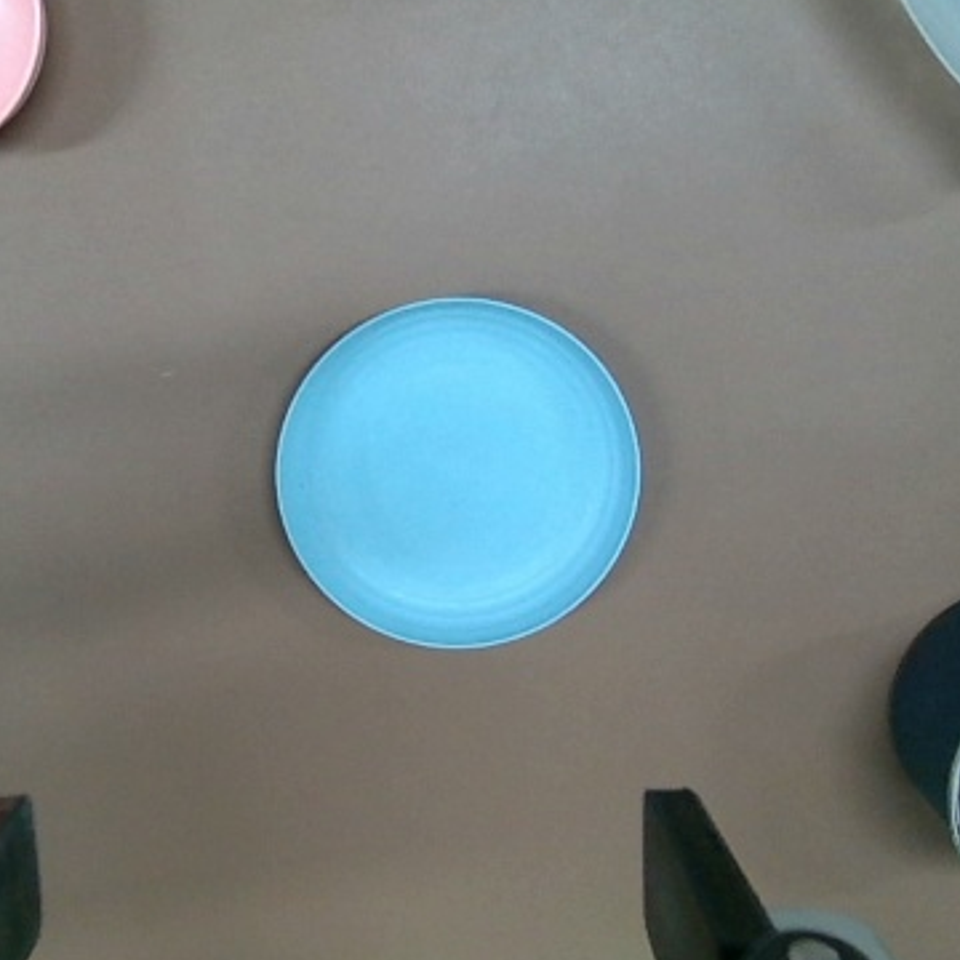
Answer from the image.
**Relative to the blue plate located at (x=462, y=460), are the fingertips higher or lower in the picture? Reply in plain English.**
In the picture, the fingertips appear lower than the blue plate located at (x=462, y=460).

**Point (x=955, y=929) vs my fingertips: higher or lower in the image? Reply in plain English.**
Point (x=955, y=929) is lower in the image.

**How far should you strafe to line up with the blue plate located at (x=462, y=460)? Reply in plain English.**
Maybe 1.7 in to the right.

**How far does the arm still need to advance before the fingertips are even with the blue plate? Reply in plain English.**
Around 16.7 in forward.

